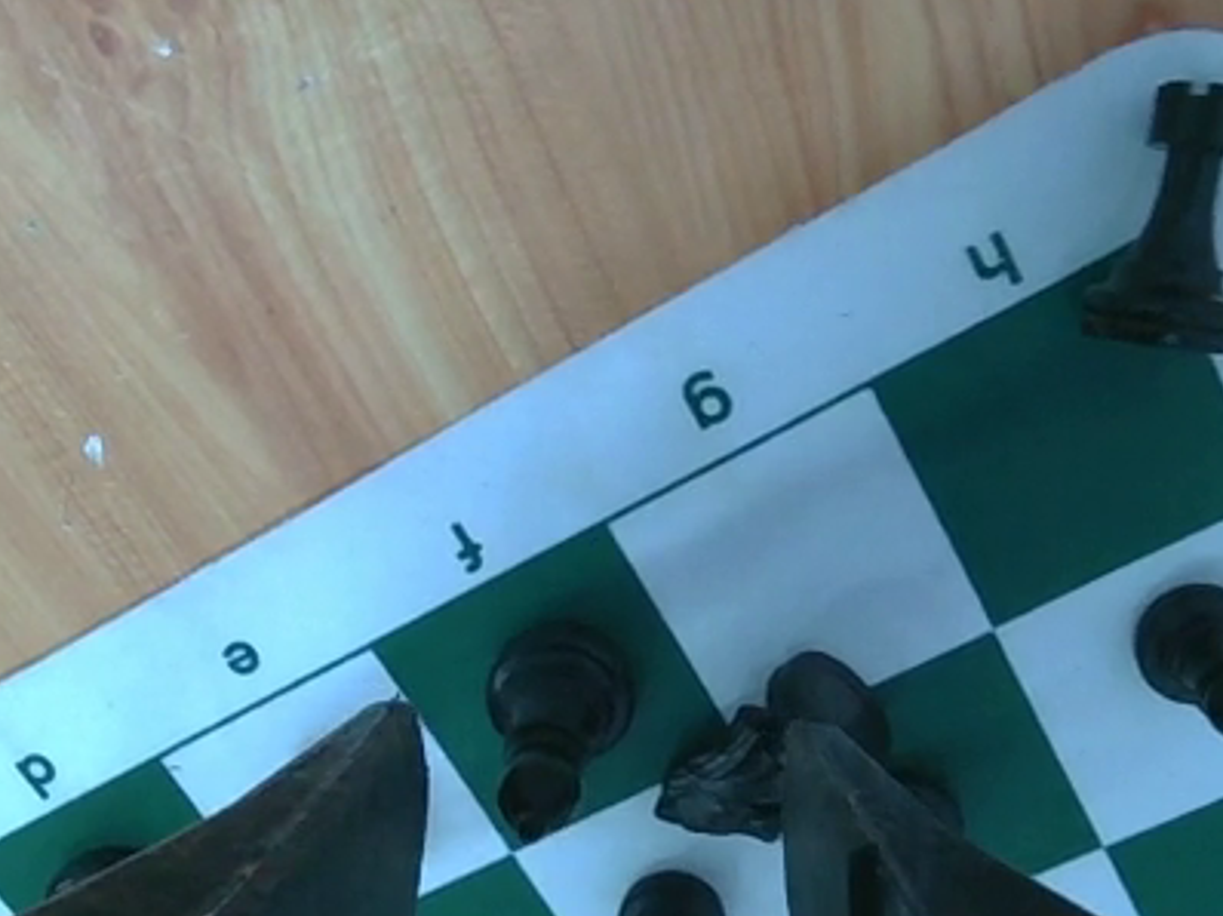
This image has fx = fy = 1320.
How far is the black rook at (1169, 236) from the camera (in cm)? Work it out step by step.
Real size ≈ 2.8 cm
Endpoints: (1164, 346), (1178, 82)
Apparent size = √((1178 − 1164)² + (346 − 82)²) = 264 px
Depth = focal length × real size / apparent size = 1320 × 2.8 / 264 = 14.0 cm
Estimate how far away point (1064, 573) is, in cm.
16.8
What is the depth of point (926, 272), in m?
0.15
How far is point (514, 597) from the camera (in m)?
0.17
